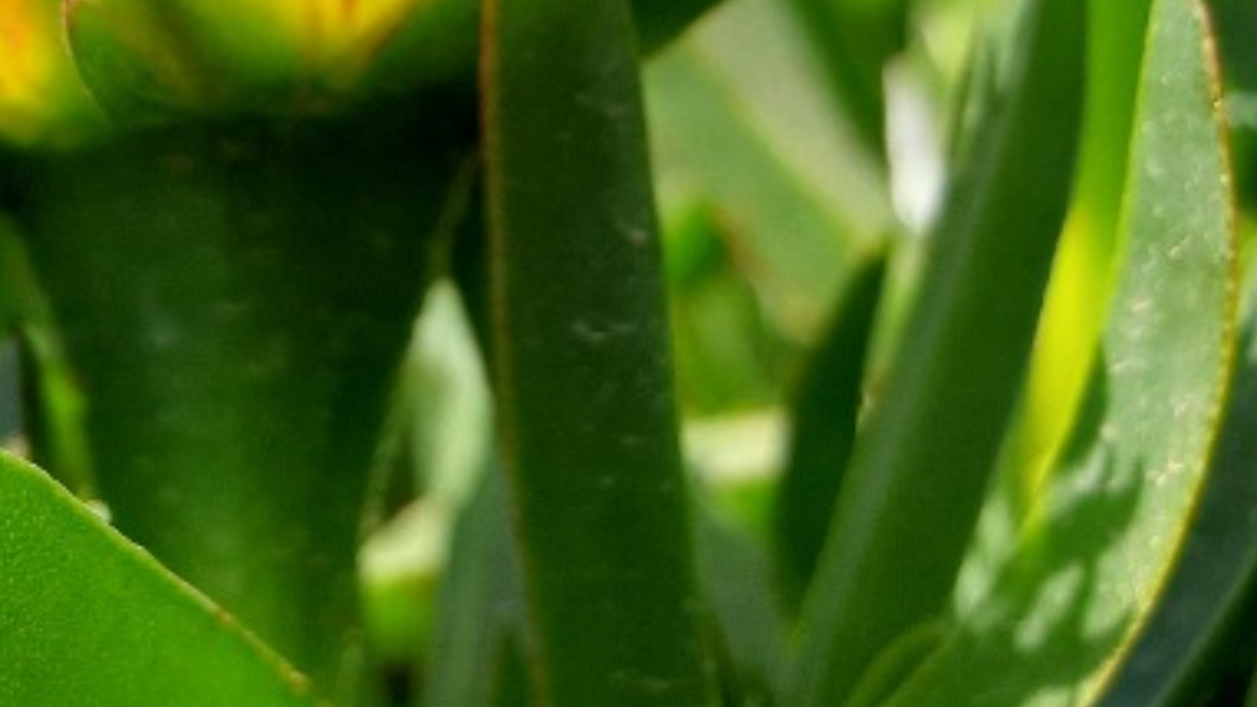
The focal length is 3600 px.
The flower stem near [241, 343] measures 0.8 inches across.
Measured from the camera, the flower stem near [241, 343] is 8.8 inches away.
